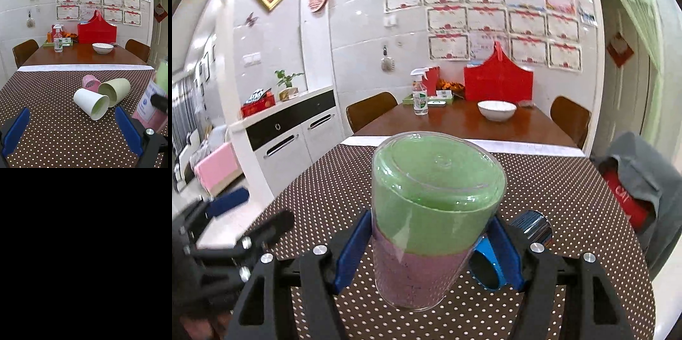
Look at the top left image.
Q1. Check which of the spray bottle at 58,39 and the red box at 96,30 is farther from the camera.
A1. The red box

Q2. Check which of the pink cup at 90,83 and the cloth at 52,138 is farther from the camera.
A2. The pink cup

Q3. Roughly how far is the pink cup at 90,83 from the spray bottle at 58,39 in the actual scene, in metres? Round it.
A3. About 0.59 metres

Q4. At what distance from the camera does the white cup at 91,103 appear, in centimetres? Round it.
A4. About 28 centimetres

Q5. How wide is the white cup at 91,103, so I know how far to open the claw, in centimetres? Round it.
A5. About 6 centimetres

